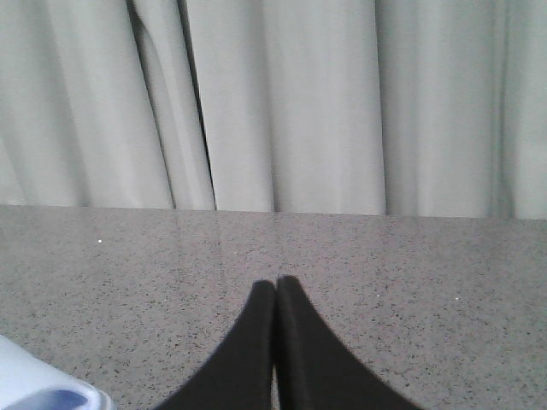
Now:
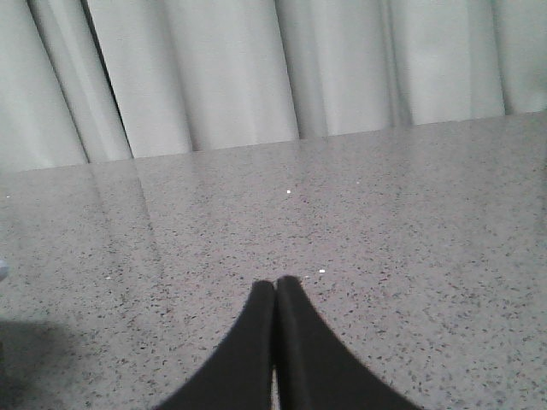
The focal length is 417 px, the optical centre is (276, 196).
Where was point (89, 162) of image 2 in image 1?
[175, 208]
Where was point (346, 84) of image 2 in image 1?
[445, 167]
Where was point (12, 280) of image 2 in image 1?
[102, 363]
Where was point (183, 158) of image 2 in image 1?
[264, 216]
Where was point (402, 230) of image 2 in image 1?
[512, 389]
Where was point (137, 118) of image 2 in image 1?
[225, 174]
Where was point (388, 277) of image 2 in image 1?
out of view
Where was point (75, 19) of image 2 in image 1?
[182, 77]
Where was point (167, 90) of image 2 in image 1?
[258, 151]
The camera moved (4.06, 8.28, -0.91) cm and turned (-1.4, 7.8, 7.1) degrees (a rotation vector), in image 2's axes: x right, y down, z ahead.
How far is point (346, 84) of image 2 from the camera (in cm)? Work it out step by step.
Match in image 1: (445, 167)
Lens distortion: small
Without the rotation = (445, 167) rotated by (1.4, -7.8, -7.1) degrees = (377, 142)
Disparity in y = 142 - 84 = 58 px
Pixels from centre = 142 - 196 = -54 px
Depth = (focal length × move down - pixels from centre × move ahead) / disparity = (417 × 8.28 - (-54) × (-0.91)) / 58 = (3452.76 - 49.14) / 58 = 3403.62 / 58 = 58.7 cm
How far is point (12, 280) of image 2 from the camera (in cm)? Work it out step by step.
Match in image 1: (102, 363)
Lens distortion: small
Without the rotation = (102, 363) rotated by (1.4, -7.8, -7.1) degrees = (57, 387)
Disparity in y = 387 - 280 = 107 px
Pixels from centre = 387 - 196 = 191 px
Depth = (focal length × move down - pixels from centre × move ahead) / disparity = (417 × 8.28 - 191 × (-0.91)) / 107 = (3452.76 - (-173.81)) / 107 = 3626.57 / 107 = 33.9 cm
